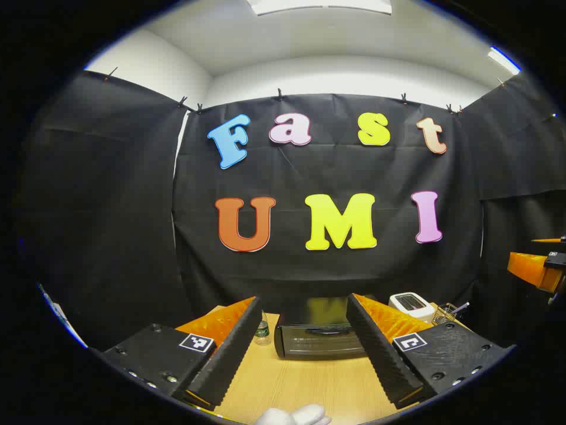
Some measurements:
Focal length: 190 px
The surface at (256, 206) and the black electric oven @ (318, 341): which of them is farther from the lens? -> surface at (256, 206)
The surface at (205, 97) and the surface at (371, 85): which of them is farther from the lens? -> surface at (205, 97)
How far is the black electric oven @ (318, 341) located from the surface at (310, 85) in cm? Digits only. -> 147.4
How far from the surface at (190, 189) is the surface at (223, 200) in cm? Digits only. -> 21.8
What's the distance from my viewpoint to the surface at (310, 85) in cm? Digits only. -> 97.0
